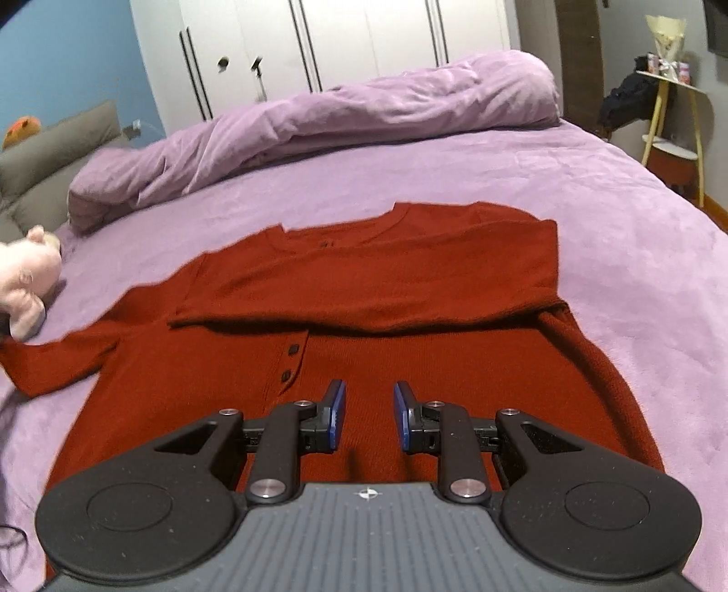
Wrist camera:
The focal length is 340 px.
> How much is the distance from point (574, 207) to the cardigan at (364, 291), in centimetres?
roughly 29.5 cm
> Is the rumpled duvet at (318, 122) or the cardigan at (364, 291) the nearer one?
The nearer one is the cardigan.
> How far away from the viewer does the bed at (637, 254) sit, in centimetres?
The camera is 27.4 cm from the bed at (637, 254).
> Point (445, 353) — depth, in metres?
That's 0.235 m.
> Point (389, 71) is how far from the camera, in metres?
1.658 m.
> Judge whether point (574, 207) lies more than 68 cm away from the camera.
No.
